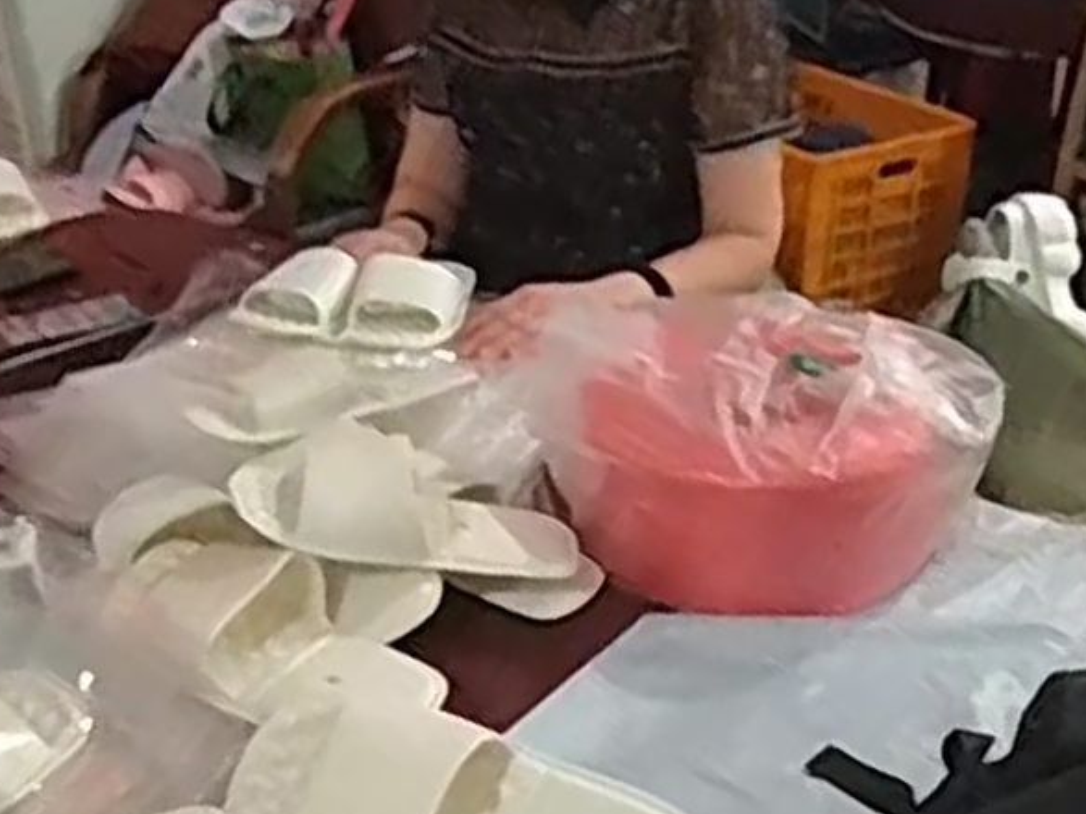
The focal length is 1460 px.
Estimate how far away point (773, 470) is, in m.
1.02
